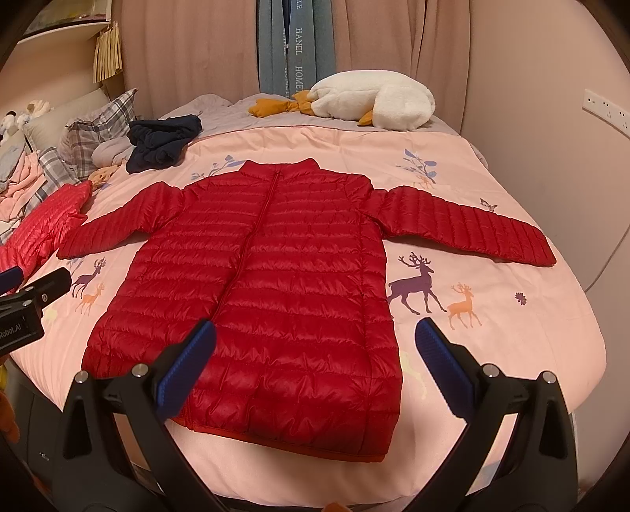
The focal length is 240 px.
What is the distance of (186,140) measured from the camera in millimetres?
715

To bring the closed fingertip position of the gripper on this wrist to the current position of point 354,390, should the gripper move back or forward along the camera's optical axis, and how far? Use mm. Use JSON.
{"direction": "forward", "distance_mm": 64}

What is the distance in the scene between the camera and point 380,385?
0.651ft

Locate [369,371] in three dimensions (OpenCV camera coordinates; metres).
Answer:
(0.053, 0.116, 0.209)

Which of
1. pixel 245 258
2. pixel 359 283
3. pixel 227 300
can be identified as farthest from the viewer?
pixel 245 258

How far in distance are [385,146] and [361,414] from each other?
75.1 centimetres

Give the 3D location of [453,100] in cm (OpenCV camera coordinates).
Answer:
(88.7, -96.3, 114.5)

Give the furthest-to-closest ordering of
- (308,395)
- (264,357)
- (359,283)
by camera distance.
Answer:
(359,283), (264,357), (308,395)

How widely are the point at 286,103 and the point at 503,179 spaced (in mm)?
1165

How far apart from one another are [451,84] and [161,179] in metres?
1.635

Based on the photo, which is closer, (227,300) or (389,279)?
(227,300)

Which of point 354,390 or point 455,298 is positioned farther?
point 455,298

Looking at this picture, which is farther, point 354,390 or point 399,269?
point 399,269

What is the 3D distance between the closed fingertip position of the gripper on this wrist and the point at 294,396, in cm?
11.3

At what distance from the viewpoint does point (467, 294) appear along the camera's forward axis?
0.300 meters

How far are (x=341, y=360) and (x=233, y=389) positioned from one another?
0.353ft

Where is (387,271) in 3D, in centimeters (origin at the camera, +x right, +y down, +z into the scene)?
(10.6, 3.0, 34.5)

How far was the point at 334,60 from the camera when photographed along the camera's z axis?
1.076m

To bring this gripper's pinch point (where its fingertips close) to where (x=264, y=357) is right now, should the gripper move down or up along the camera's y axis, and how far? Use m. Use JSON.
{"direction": "down", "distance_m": 0.067}

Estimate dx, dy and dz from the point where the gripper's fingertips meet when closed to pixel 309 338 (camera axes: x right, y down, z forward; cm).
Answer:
(-0.7, 5.4, 11.0)

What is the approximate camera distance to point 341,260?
0.328 m

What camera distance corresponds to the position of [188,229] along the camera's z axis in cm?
39.1

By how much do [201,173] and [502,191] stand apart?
889 millimetres

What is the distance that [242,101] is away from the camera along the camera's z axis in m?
1.184

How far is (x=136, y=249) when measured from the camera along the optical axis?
392 millimetres

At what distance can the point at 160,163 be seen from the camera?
0.684 metres

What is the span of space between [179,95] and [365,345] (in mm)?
1737
